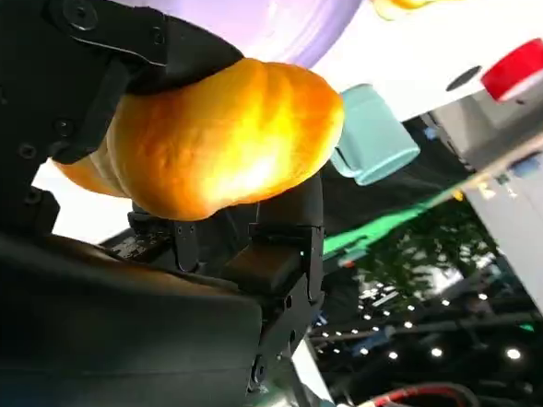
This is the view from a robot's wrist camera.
which farther the plate @ [249, 15] vs point [387, 55] - Point [387, 55]
farthest of point [385, 44] and point [442, 264] - Point [442, 264]
direct distance point [385, 44]–the plate @ [249, 15] - 0.2 m
farther from camera (point [374, 357] vs point [430, 250]) - Point [374, 357]
